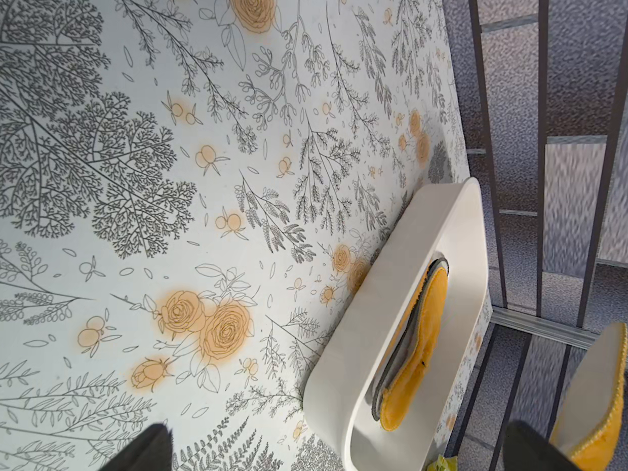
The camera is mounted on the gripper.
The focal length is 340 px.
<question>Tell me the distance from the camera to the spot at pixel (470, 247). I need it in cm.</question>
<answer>Approx. 51.1 cm</answer>
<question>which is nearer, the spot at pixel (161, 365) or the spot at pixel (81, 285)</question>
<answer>The spot at pixel (81, 285)</answer>
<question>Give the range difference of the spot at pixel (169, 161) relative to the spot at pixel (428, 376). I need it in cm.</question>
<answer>Approx. -28.9 cm</answer>
